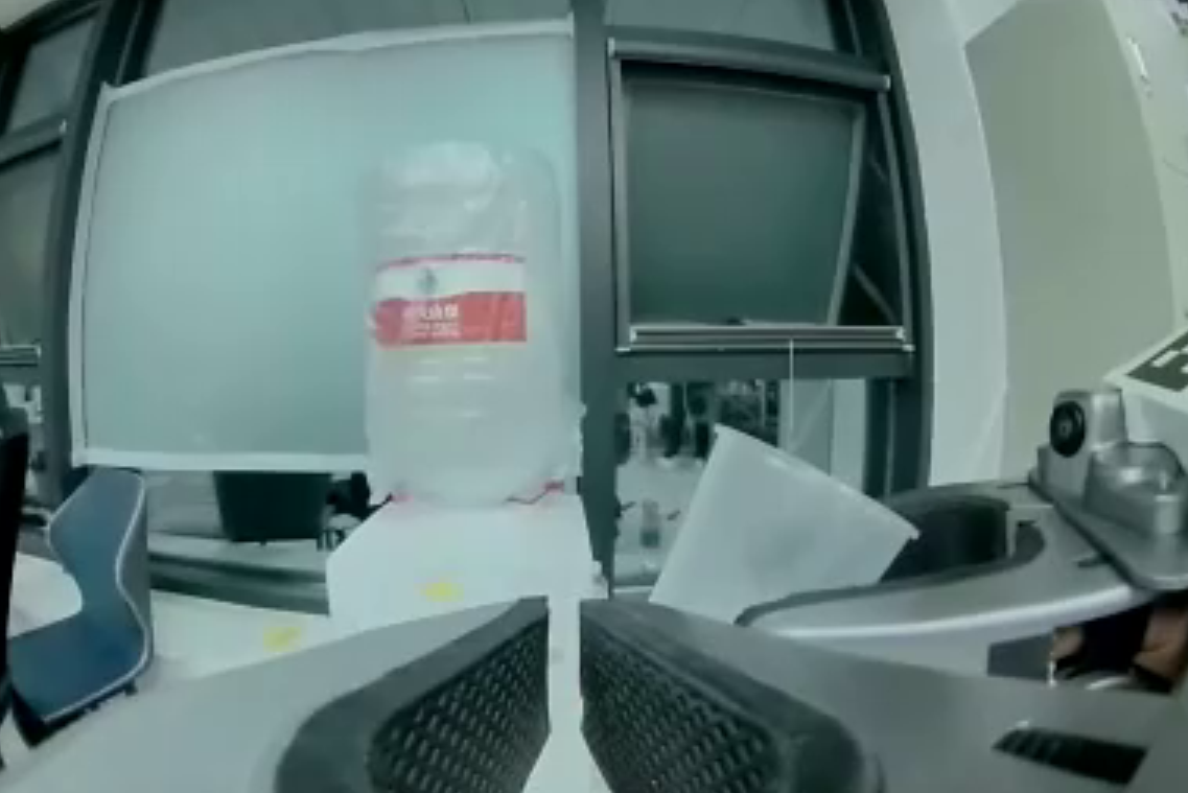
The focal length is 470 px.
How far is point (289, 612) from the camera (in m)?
1.098
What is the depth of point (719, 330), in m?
1.125
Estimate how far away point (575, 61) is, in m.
1.089
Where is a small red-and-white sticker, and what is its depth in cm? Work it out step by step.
Pixel: (443, 302)
Edges: (374, 300), (525, 300)
Span in pixels = 525 − 374 = 151 px
Physical span ≈ 17.5 cm
Depth = focal length × physical span / span in pixels = 470 × 17.5 / 151 = 54.5 cm
